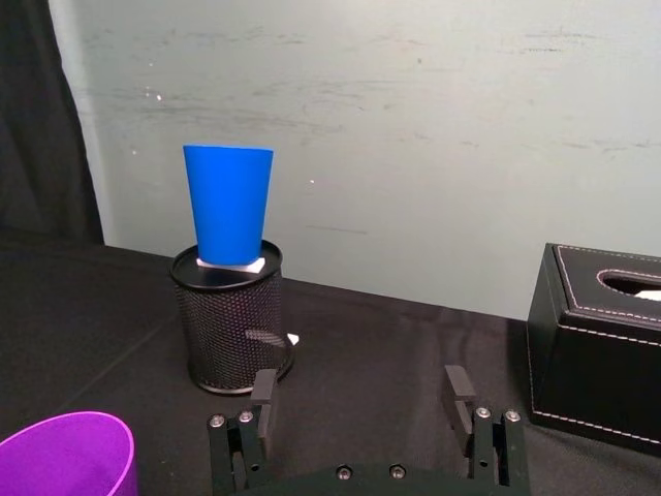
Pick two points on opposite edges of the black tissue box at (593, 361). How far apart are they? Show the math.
True size: about 14.7 cm
Endpoints: (593, 250), (593, 437)
Size in the image = 437 - 250 = 187 px
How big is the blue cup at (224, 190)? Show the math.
True size: about 8.0 cm
Endpoints: (220, 263), (228, 147)
Size in the image = sqrt((228 - 220)^2 + (263 - 147)^2) = 116 px
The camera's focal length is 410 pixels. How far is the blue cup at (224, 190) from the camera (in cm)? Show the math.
Distance from the camera = focal length * true size / size in the image = 410 * 8.0 / 116 = 28.3 cm
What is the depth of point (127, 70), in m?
0.793
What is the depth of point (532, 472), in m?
0.252
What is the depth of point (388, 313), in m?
0.422
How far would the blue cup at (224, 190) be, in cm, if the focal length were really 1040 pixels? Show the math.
Distance from the camera = focal length * true size / size in the image = 1040 * 8.0 / 116 = 71.7 cm
